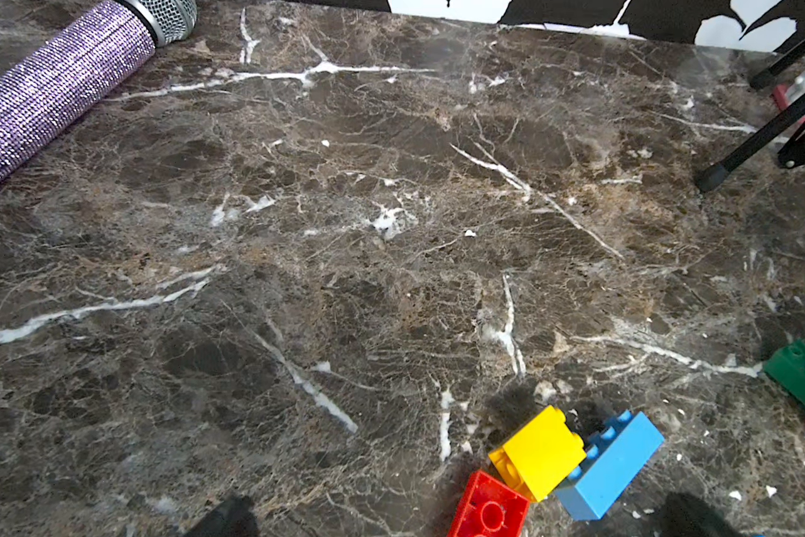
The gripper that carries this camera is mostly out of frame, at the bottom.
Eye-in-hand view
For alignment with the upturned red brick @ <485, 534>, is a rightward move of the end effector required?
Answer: Yes
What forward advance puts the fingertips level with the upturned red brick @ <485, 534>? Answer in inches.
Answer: 3.1 in
